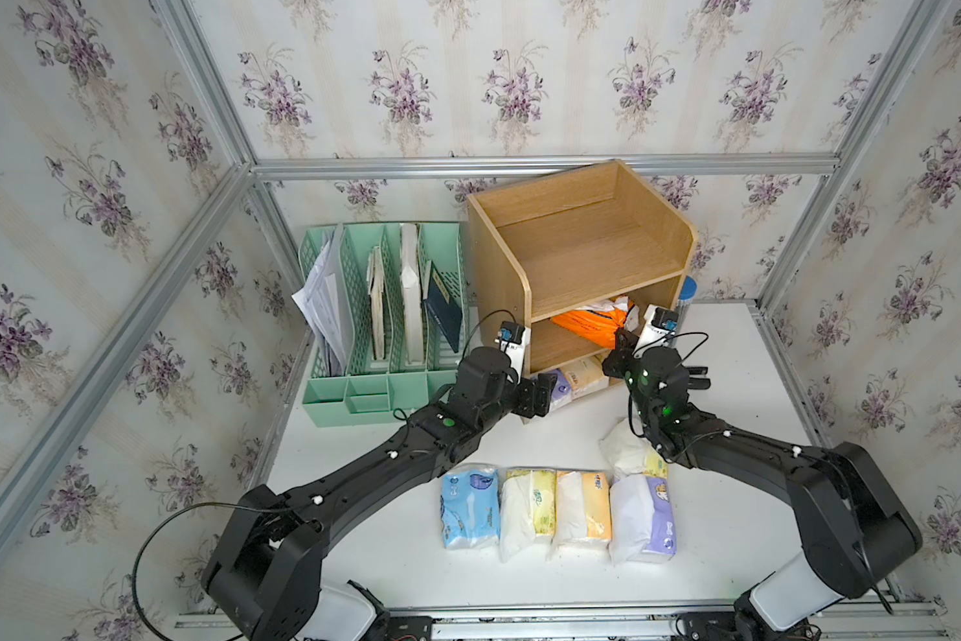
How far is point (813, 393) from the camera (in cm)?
109.9
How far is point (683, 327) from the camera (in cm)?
108.2
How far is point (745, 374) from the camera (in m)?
1.087
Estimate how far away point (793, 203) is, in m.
1.051
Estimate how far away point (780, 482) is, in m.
0.511
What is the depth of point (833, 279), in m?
1.029
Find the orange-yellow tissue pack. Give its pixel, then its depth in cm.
(581, 500), 84.1 cm
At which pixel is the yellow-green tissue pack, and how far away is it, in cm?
(526, 495), 84.7 cm
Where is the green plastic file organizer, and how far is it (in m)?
(376, 301), 0.972 m
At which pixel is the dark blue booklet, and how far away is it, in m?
(443, 312), 1.041 m
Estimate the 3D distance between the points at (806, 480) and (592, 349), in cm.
49.0
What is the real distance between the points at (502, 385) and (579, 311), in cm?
29.2
